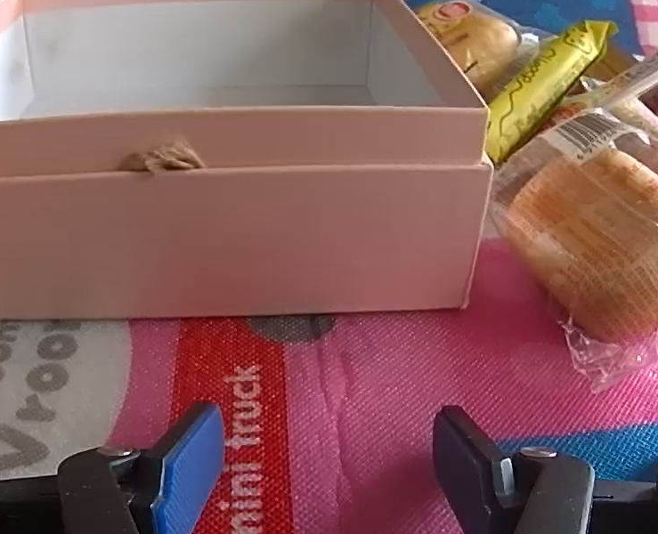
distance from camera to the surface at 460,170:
181 mm
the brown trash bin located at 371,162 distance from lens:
not visible
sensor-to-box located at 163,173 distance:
173 mm
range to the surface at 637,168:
189 mm
